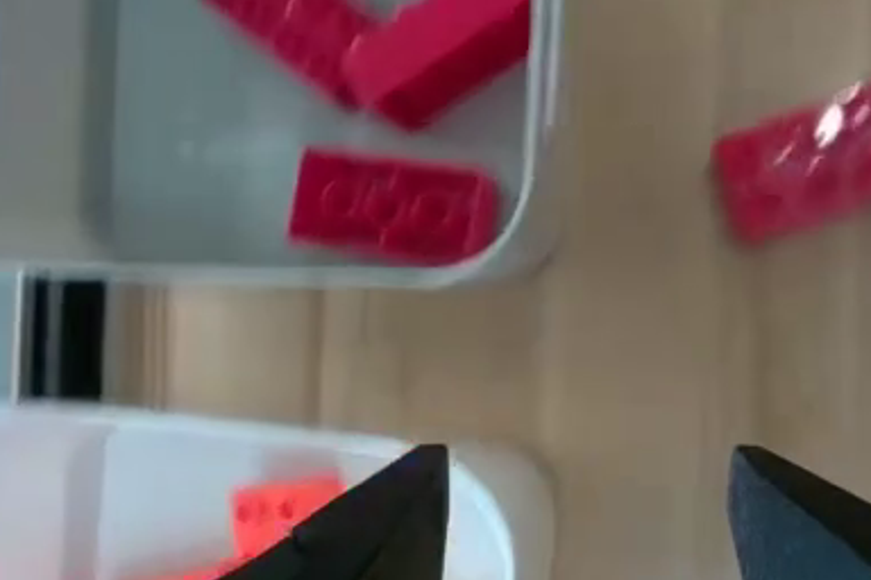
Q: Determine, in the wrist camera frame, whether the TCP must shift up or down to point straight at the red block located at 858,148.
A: up
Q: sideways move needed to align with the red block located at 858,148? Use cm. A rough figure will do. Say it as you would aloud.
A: right by eight centimetres
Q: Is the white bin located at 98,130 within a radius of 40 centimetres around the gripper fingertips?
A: yes
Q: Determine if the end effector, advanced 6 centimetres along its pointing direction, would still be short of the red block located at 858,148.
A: yes
